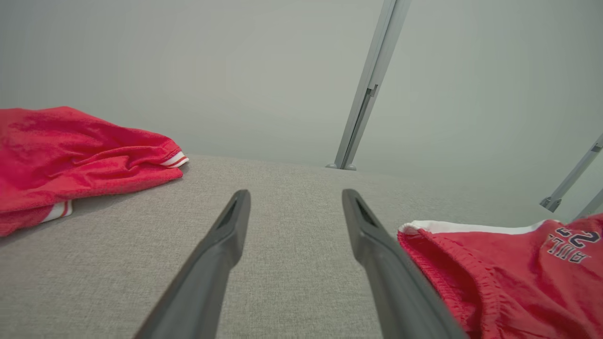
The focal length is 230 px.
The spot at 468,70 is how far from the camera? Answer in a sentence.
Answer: The depth of the spot at 468,70 is 26.1 in.
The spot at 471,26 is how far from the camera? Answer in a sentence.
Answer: The depth of the spot at 471,26 is 23.6 in.
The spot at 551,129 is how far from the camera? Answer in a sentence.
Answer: The depth of the spot at 551,129 is 31.7 in.
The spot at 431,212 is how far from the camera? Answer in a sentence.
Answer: The depth of the spot at 431,212 is 14.2 in.
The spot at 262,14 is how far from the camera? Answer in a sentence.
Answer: The depth of the spot at 262,14 is 20.8 in.
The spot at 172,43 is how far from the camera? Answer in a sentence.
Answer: The depth of the spot at 172,43 is 20.9 in.
